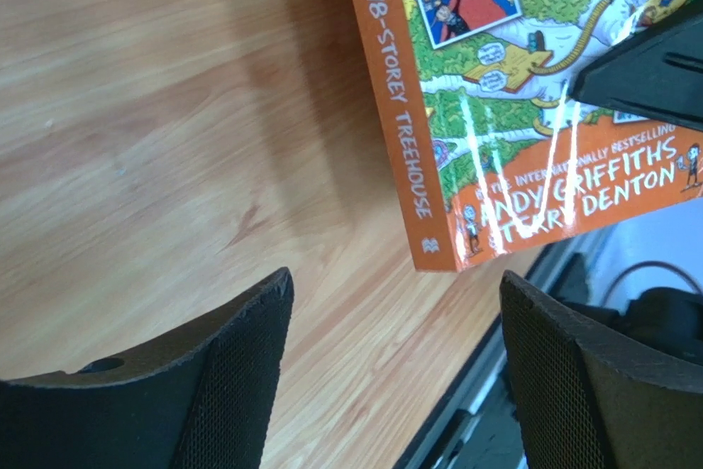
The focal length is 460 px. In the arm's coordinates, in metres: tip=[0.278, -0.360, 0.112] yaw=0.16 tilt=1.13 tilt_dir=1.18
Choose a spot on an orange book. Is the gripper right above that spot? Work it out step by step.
Orange book: at (534, 123)
Where the gripper would land: (234, 262)
Gap right in the image ≈ 0.072 m
Gap up in the image ≈ 0.062 m
Image right, in the arm's axes = (cos(yaw), sin(yaw)) = (cos(0.16), sin(0.16)) = (0.987, 0.159)
Image up, in the arm's axes = (-sin(yaw), cos(yaw)) = (-0.159, 0.987)
Move = gap right · image right + gap up · image up = 0.072 · (0.987, 0.159) + 0.062 · (-0.159, 0.987) = (0.061, 0.073) m
Target = tip + move = (0.278, -0.360) + (0.061, 0.073) = (0.339, -0.287) m
Length of the move = √(0.061² + 0.073²) = 0.095 m
Lined up (within 0.02 m)? 0.095 ≥ 0.02, so no
